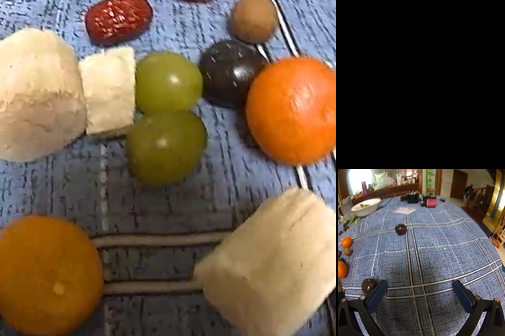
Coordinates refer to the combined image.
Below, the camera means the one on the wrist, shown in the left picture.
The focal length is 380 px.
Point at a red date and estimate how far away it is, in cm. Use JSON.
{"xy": [119, 16], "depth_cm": 15.1}
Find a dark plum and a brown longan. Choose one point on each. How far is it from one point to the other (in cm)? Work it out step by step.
Dark plum: at (230, 70), depth: about 13.1 cm
Brown longan: at (254, 18), depth: about 14.9 cm
Offset in the image plane: about 3.0 cm
Depth offset = 14.9 - 13.1 = 1.8 cm
Distance = sqrt(offset in the image plane^2 + depth offset^2) = sqrt(3.0^2 + 1.8^2) = 3.5 cm
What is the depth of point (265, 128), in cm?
11.5
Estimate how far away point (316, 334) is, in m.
0.099
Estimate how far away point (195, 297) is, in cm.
10.7
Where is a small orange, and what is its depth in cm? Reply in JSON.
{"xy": [43, 276], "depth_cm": 8.5}
